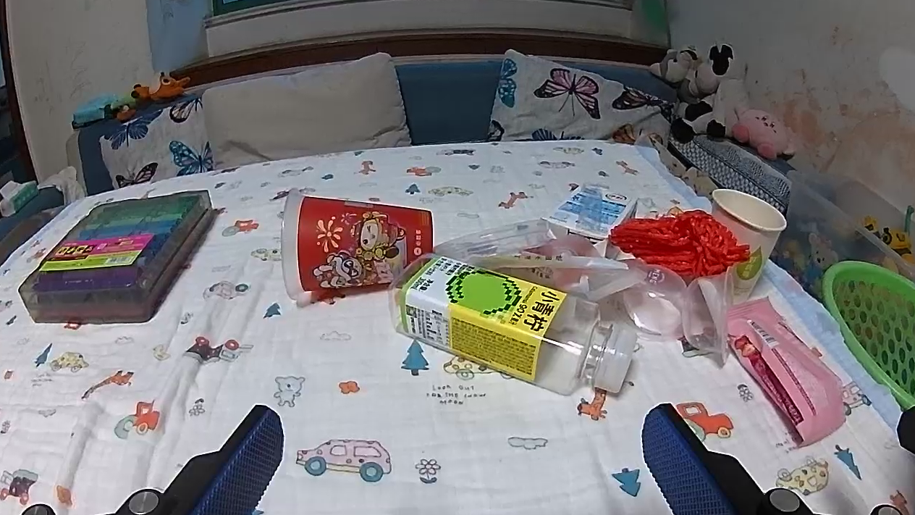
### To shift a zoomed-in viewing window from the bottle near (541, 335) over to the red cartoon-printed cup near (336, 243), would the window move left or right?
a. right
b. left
b. left

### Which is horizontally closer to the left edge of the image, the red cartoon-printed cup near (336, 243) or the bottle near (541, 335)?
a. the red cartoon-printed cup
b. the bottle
a. the red cartoon-printed cup

